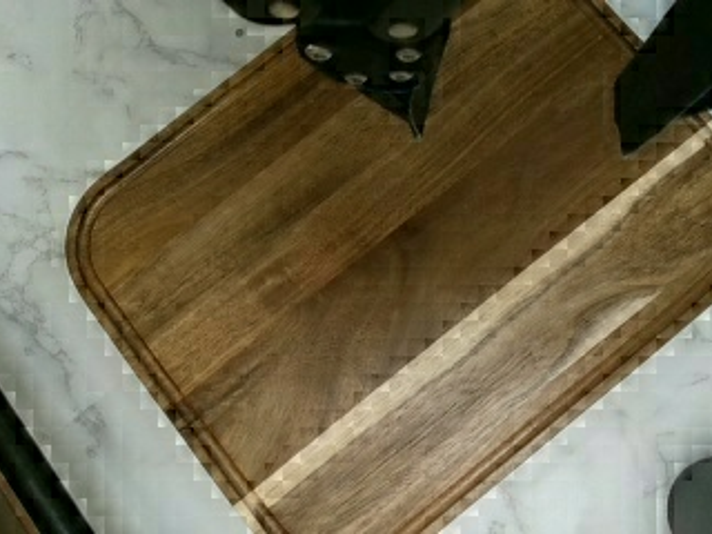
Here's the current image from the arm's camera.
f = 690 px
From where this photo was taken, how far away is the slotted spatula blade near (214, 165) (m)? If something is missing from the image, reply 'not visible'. not visible
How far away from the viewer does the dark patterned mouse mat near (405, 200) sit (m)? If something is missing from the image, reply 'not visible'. not visible
